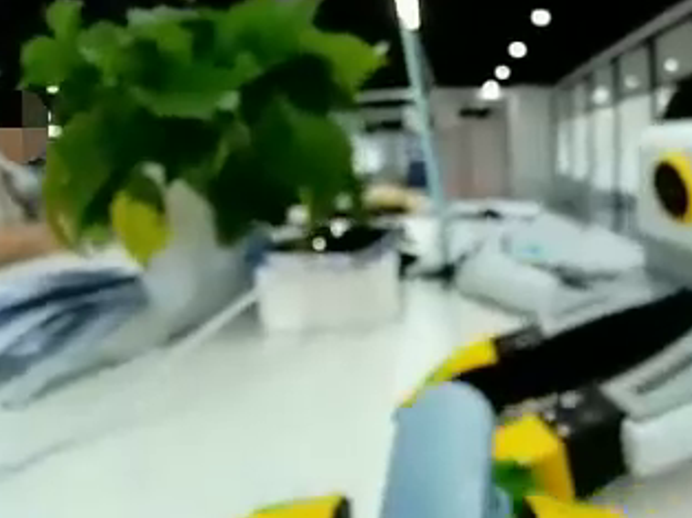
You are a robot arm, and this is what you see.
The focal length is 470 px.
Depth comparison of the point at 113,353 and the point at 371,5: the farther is the point at 371,5.
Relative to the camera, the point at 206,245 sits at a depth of 14.5 inches.
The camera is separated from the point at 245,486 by 6.2 inches.
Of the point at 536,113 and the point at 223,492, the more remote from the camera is the point at 536,113.
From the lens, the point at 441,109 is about 235.6 inches away.
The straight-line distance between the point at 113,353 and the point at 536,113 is 251.9 inches.
